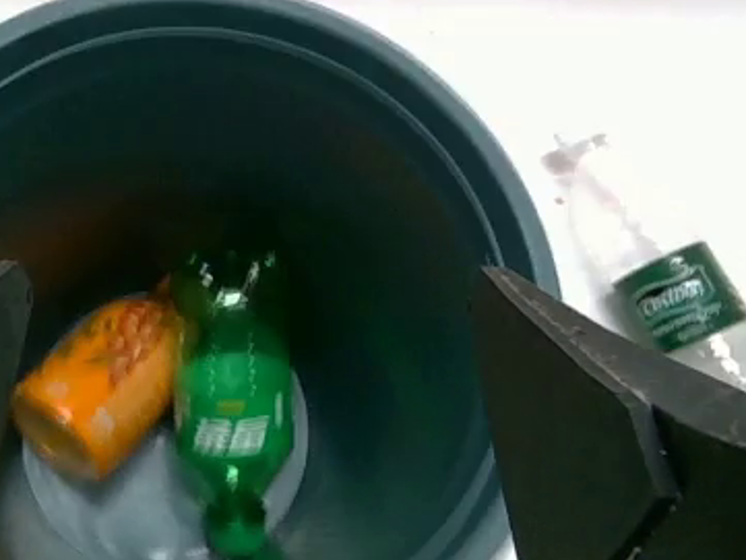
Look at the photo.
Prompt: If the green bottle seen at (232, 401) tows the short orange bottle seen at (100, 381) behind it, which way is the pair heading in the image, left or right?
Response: right

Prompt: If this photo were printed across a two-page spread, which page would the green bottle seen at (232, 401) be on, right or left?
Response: left

